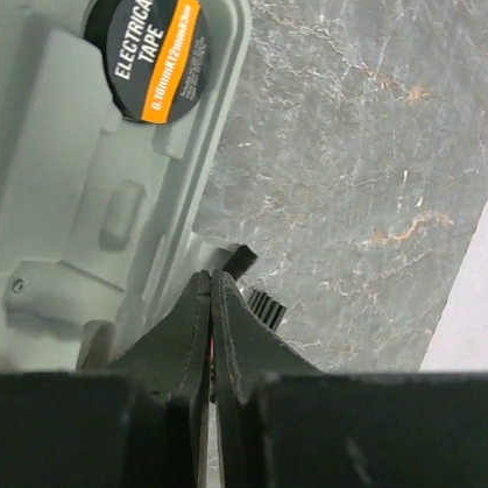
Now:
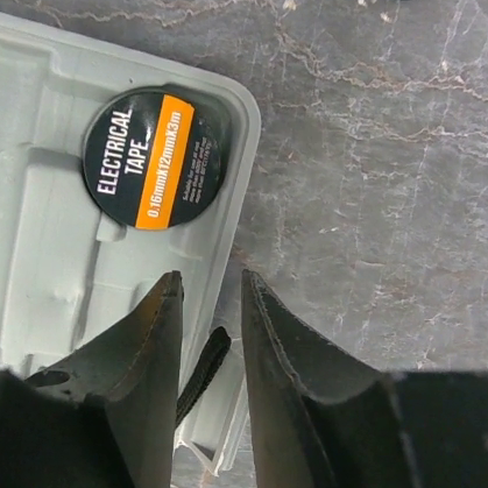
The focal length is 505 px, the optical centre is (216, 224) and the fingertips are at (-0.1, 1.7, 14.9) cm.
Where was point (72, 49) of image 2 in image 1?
out of view
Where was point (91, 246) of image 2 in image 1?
[97, 135]
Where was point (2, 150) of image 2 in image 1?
out of view
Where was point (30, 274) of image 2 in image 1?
[36, 163]
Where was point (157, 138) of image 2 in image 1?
[171, 28]
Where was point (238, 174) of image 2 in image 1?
[229, 78]
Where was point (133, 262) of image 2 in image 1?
[123, 159]
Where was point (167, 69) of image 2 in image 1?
out of view
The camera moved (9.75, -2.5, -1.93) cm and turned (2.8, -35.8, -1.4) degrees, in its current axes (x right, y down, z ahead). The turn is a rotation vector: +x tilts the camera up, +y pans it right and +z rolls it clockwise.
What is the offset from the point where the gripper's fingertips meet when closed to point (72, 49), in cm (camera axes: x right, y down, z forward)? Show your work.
Same point in image 1: out of view, so can't triangulate
Depth ≈ 14.1 cm
Right of the camera = (x - centre x) × depth / focal length = (72 - 216) × 14.1 / 505 = -4.0 cm
Down from the camera = (y - centre y) × depth / focal length = (49 - 224) × 14.1 / 505 = -4.9 cm
Offset = (right, down, depth) - fingertips = (-4.0, -4.9, 14.1) - (-0.1, 1.7, 14.9) = (-3.9, -6.6, -0.8) cm
Between the fingers? no
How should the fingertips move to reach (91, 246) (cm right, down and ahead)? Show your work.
Same point in image 1: (97, 135)
Lens distortion: small
Without the rotation = (97, 135) rotated by (-2.8, 35.8, 1.4) degrees = (427, 158)
Disparity in x = 427 - 91 = 336 px
Pixels from centre = 427 - 216 = 211 px
Depth = (focal length × move right - pixels from centre × move ahead) / disparity = (505 × 9.75 - 211 × (-1.93)) / 336 = (4923.75 - (-407.23)) / 336 = 5330.98 / 336 = 15.9 cm
Right of the camera = (x - centre x) × depth / focal length = (91 - 216) × 15.9 / 505 = -3.9 cm
Down from the camera = (y - centre y) × depth / focal length = (246 - 224) × 15.9 / 505 = 0.7 cm
Offset = (right, down, depth) - fingertips = (-3.9, 0.7, 15.9) - (-0.1, 1.7, 14.9) = (-3.8, -1.0, 1.0) cm
Between the fingers? maybe
